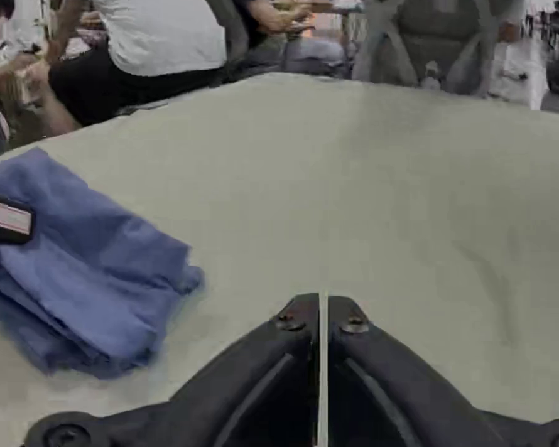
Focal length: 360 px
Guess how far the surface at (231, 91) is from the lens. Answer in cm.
Approx. 97.4 cm.
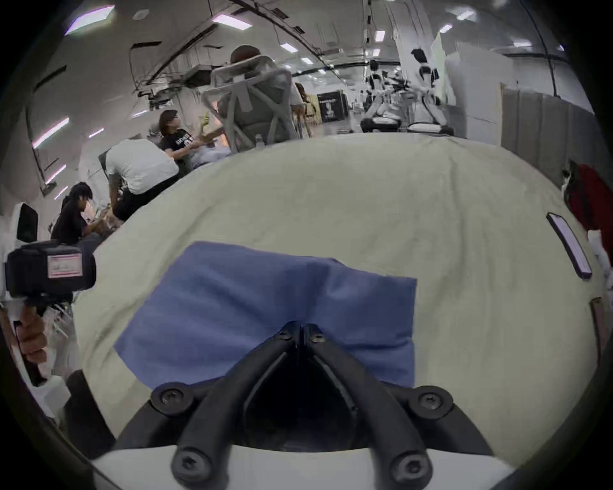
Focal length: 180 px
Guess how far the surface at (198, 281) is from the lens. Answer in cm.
Approx. 13.5 cm.
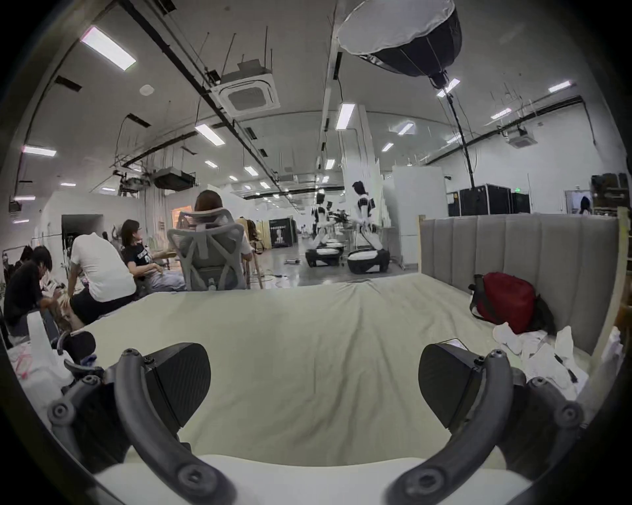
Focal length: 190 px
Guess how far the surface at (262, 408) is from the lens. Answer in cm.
Approx. 28.3 cm.
